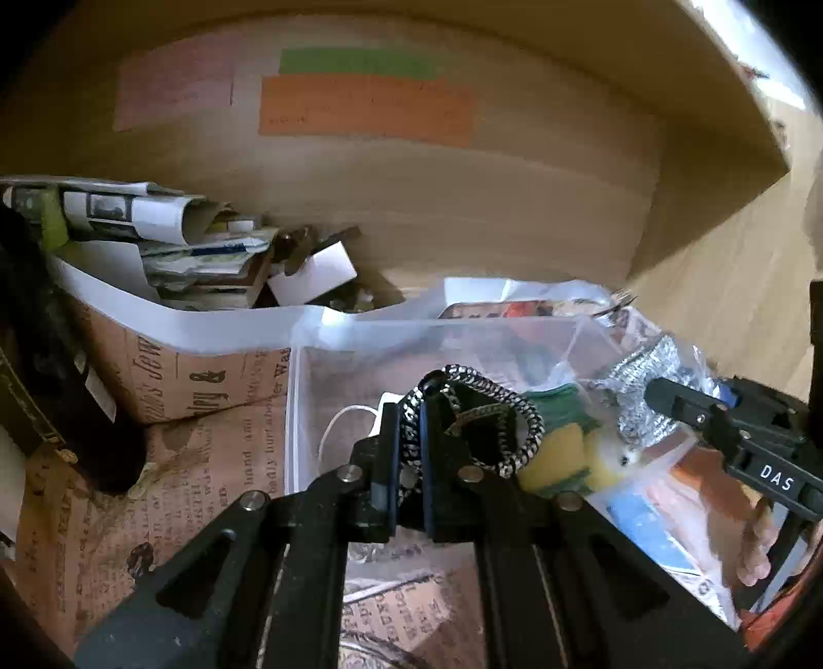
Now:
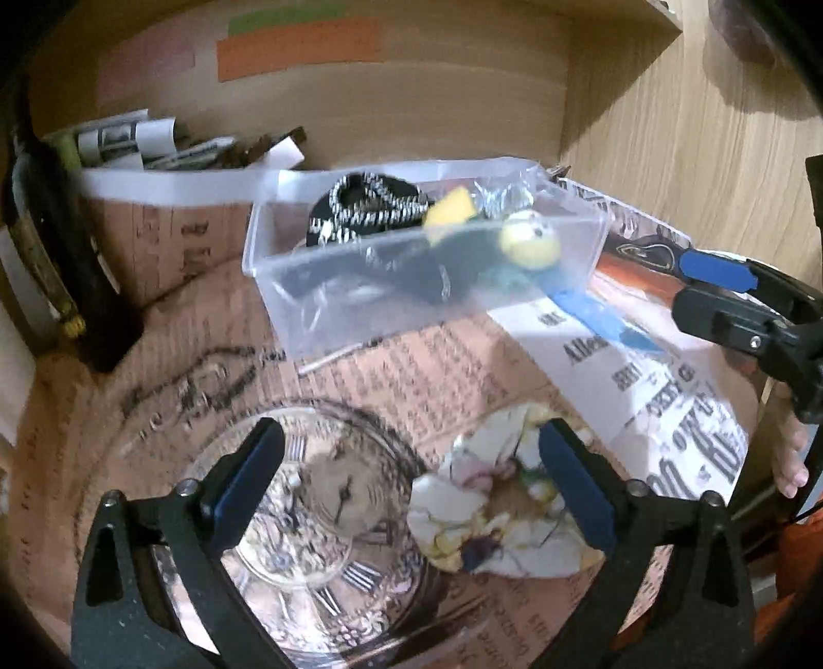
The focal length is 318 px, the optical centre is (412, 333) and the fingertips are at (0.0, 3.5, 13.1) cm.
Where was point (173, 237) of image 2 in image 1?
[180, 379]
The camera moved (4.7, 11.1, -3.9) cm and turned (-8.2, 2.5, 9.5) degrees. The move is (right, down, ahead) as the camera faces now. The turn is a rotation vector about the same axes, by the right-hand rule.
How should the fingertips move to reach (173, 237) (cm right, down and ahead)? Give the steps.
In image 1: (180, 379)
Lens distortion: too large to triangulate
Estimated depth ~ 20.0 cm
Right of the camera ~ -19.9 cm
Down from the camera ~ -8.0 cm
From the fingertips = (right, down, depth) - fingertips = (-19.9, -8.0, 20.0) - (0.0, 3.5, 13.1) = (-19.9, -11.5, 6.9) cm
Would closing now pinch that exact spot? no
